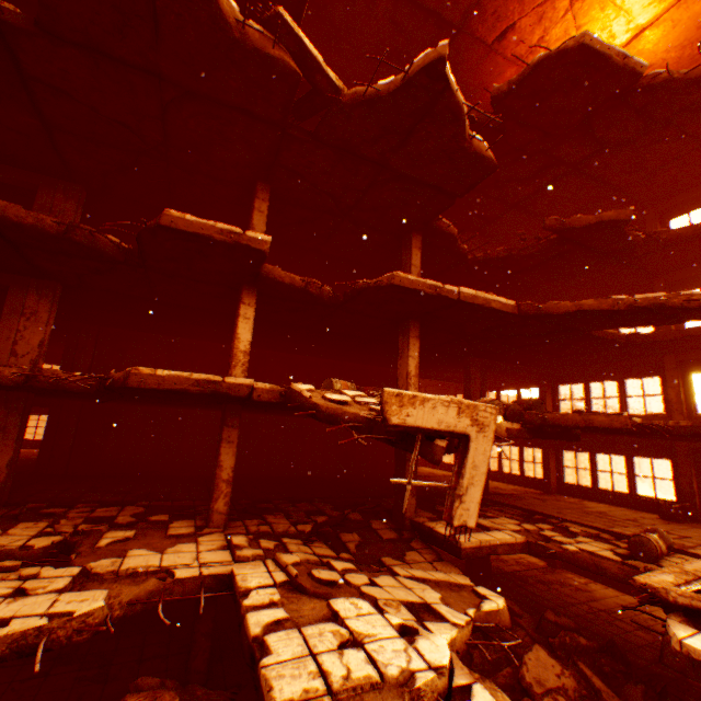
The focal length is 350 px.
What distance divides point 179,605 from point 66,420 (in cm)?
799

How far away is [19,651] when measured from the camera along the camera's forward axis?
12.7 feet

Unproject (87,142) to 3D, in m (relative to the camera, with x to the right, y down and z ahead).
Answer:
(-6.44, -5.08, 8.57)

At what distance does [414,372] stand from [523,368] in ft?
27.9

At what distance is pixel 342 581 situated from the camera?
5758mm

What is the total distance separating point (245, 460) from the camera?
1544 centimetres

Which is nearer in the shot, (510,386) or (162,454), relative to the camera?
(162,454)

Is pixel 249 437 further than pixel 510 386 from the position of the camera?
No

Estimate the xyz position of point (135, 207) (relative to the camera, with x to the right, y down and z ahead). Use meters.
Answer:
(-6.82, -4.53, 11.11)

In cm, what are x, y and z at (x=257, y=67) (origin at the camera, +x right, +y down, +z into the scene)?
(-171, -524, 649)

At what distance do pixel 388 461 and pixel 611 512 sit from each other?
934cm

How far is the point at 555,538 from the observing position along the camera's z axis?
882 cm

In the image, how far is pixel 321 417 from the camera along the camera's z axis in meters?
5.80

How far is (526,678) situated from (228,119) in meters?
13.0

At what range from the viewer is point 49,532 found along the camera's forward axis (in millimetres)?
6969

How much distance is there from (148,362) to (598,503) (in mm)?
19113

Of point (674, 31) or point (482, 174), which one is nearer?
point (482, 174)

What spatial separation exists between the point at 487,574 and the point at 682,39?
19222 millimetres

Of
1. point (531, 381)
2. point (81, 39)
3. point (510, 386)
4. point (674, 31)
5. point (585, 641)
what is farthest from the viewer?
point (510, 386)

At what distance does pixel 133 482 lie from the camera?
473 inches

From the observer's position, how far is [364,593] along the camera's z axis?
17.7 ft

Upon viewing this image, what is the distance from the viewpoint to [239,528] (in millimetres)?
7859

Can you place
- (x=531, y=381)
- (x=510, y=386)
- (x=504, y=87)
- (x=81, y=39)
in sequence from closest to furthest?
(x=81, y=39) → (x=504, y=87) → (x=531, y=381) → (x=510, y=386)
